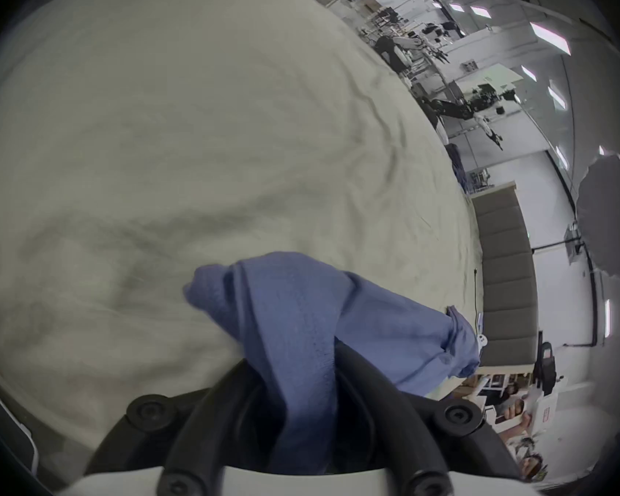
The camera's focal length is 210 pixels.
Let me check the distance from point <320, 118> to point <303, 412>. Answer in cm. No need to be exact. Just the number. 29
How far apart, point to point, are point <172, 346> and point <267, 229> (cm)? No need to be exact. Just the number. 12
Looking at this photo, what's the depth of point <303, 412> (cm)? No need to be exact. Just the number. 6
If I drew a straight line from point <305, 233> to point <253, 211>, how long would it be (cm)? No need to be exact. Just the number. 5
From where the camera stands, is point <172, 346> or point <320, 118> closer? point <172, 346>
